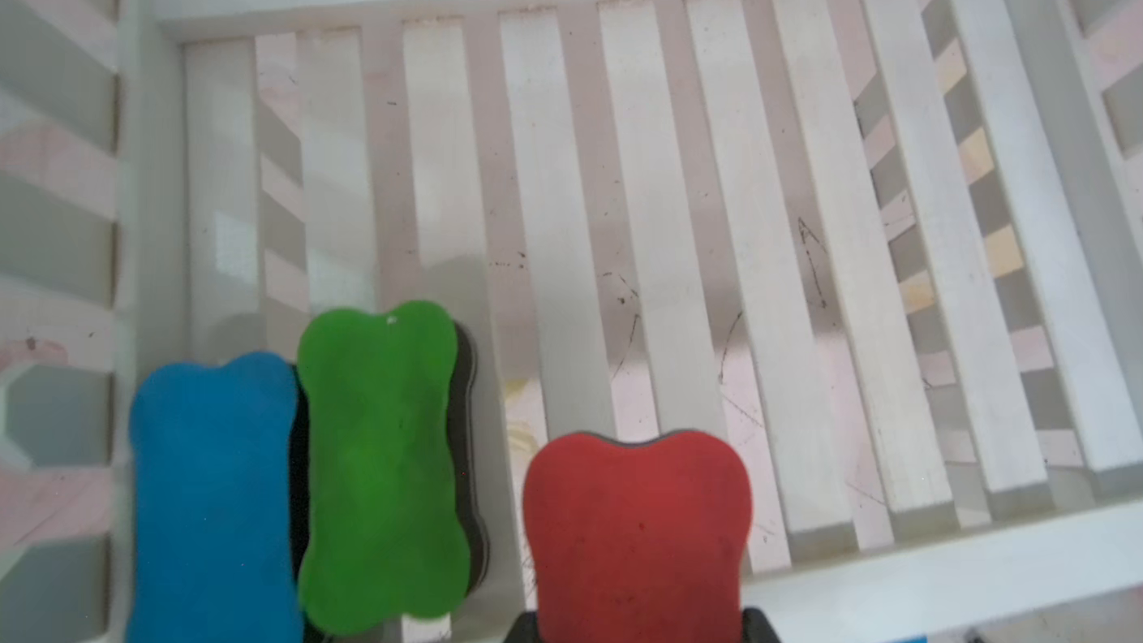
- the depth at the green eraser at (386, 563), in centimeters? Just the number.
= 12.5
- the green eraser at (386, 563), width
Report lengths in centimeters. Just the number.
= 3.5
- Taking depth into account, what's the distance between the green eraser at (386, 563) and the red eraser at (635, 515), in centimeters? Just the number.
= 7.3
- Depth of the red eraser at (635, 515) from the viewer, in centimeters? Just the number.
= 8.6
